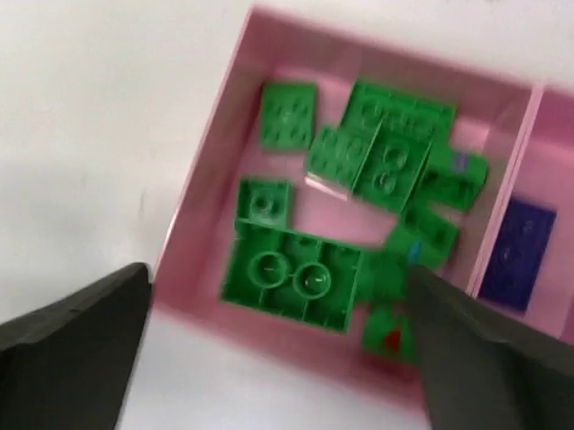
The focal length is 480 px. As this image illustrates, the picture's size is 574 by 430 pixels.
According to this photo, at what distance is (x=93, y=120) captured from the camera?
0.334m

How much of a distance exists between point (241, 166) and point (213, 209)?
38 millimetres

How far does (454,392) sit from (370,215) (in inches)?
7.74

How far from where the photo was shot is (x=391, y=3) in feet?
1.023

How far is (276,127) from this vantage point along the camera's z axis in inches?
11.59

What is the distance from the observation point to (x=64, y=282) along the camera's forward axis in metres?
0.324

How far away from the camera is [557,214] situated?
27.8 cm

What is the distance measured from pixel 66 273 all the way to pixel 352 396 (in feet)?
0.670

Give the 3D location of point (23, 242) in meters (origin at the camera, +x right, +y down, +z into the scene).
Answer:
(-0.182, 0.019, 0.332)

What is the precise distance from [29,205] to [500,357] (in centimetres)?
33.4

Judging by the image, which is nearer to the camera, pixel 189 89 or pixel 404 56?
pixel 404 56

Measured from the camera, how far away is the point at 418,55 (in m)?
0.234

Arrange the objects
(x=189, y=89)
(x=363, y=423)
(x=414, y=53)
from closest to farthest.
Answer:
1. (x=414, y=53)
2. (x=363, y=423)
3. (x=189, y=89)

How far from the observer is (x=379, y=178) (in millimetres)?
278

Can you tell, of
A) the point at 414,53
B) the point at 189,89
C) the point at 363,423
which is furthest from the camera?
the point at 189,89

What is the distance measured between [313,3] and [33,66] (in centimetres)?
20.5

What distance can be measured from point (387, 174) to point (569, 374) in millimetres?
214

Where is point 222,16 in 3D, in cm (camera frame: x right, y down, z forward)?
(-4.4, -13.6, 32.8)

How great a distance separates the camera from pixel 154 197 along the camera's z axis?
32.1 cm

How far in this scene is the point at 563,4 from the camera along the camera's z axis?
0.295m

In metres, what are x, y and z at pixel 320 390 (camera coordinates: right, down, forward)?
(0.021, 0.107, 0.292)

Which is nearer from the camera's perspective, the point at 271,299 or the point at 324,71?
the point at 271,299

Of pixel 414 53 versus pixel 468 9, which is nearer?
pixel 414 53
